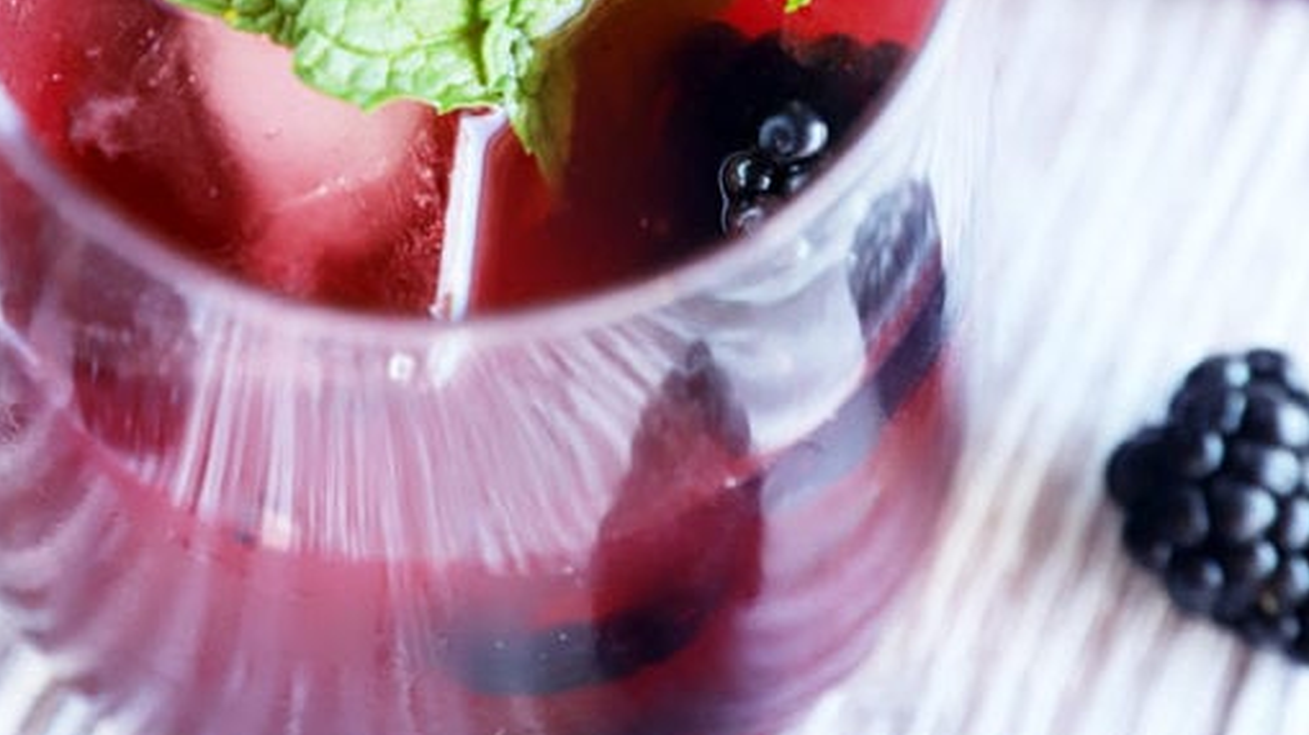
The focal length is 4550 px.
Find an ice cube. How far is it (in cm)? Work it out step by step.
Location: (317, 173)
Opposite edges: (183, 21), (428, 299)
Apparent span = √((428 - 183)² + (299 - 21)²) = 371 px
Physical span ≈ 2.7 cm
Distance from the camera = focal length · physical span / apparent span = 4550 · 2.7 / 371 = 33.1 cm
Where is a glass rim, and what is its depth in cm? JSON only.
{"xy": [407, 325], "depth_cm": 30.9}
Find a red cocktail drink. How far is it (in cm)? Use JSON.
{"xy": [407, 286], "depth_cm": 33.3}
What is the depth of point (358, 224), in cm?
33.5
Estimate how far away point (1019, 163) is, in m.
0.423
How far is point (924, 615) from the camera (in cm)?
39.9
